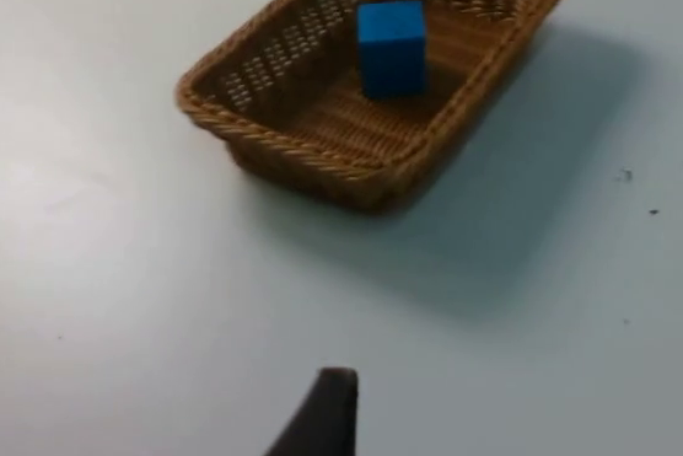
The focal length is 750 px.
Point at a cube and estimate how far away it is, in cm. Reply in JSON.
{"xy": [391, 46], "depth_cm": 54.7}
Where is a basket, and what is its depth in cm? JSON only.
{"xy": [308, 151], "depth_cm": 46.5}
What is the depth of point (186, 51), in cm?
65.7
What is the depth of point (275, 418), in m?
0.418
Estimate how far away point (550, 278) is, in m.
0.471
